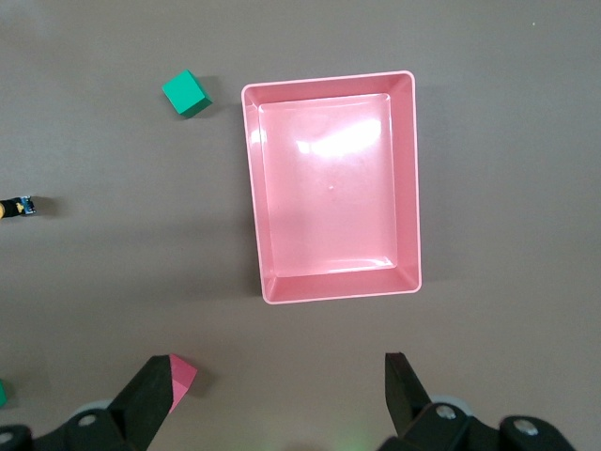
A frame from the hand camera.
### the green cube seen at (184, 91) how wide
Around 0.051 meters

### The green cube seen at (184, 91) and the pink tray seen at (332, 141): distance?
Around 0.245 meters

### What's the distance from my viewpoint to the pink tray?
Around 0.606 meters

